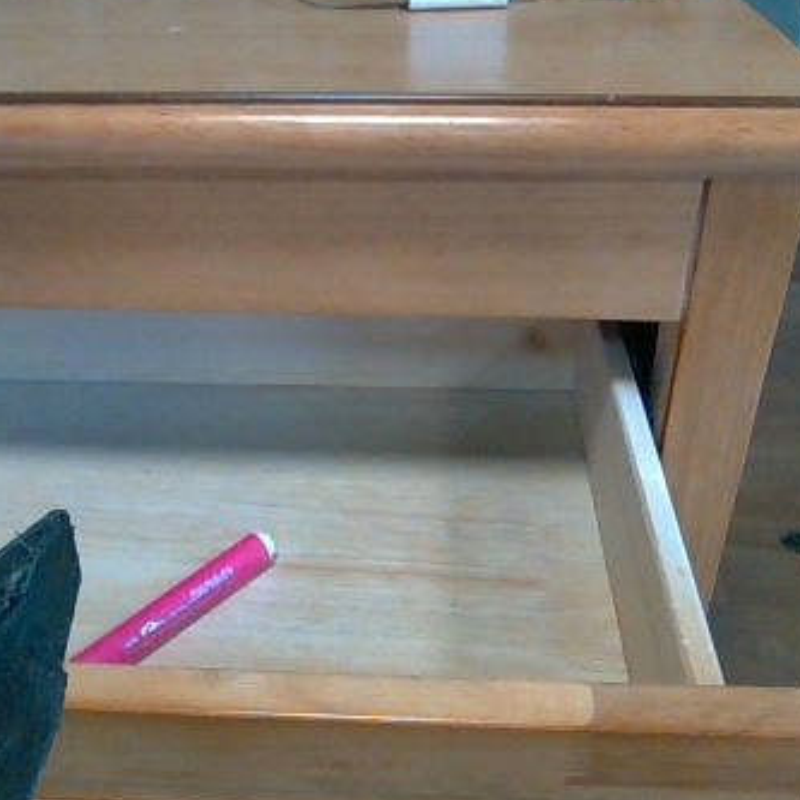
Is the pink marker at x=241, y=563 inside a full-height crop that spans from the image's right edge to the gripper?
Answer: no
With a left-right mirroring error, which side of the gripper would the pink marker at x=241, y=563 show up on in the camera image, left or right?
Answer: right
